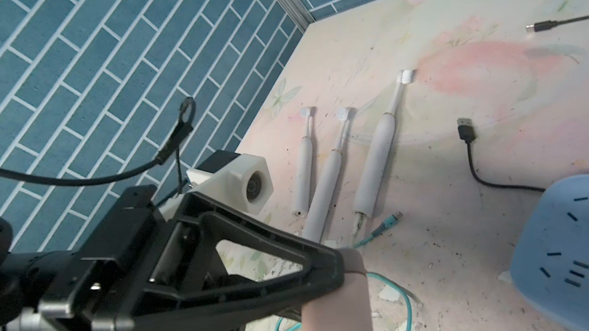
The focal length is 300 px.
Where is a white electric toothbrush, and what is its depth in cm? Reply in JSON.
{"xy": [383, 138], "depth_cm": 38.8}
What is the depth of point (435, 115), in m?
0.36
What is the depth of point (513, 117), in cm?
29.9
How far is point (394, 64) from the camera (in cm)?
46.3
